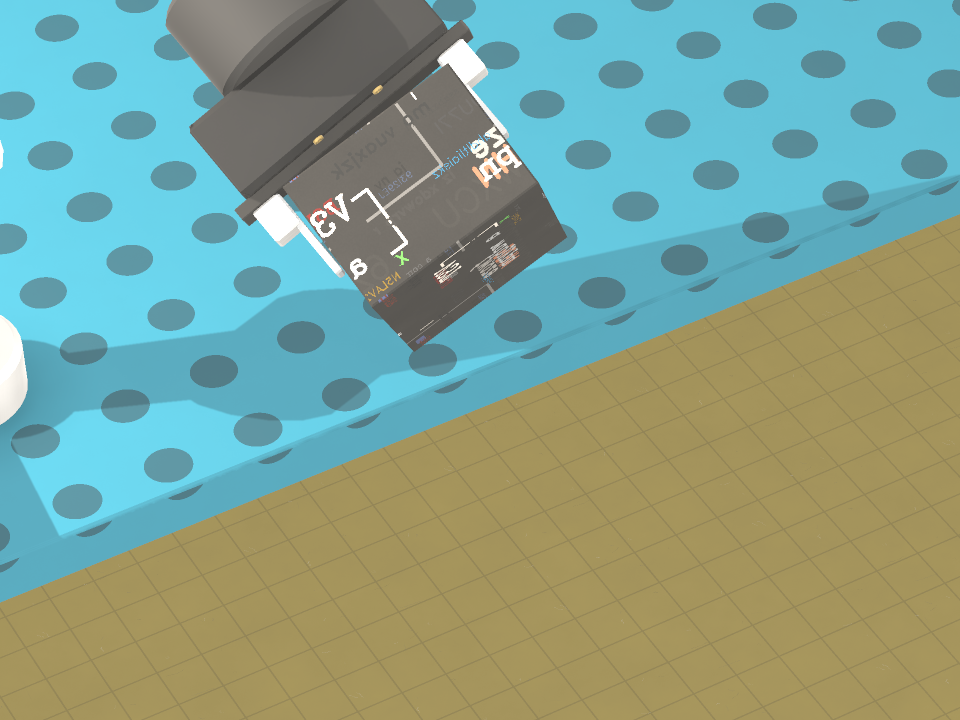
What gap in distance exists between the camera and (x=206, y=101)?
2366 mm

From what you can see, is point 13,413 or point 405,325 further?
point 13,413

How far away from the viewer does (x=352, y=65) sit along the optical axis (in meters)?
1.784

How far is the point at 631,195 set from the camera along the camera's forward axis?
2293 mm

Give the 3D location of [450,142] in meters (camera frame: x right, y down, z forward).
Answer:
(-0.012, -0.091, 1.712)

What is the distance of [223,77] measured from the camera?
5.854 ft

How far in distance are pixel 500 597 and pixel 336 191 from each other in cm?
142.7

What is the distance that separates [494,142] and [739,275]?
22.07 inches

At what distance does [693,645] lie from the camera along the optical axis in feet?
10.083

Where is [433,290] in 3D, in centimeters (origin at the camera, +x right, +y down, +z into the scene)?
(-2.0, -3.0, 176.1)

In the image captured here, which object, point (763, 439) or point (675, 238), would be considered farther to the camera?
point (763, 439)

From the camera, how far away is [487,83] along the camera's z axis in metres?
2.370

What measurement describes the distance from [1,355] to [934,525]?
1177mm

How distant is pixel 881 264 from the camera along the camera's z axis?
338.4 centimetres

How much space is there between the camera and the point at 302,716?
3032 millimetres

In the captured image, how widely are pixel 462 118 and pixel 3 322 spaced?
534 mm
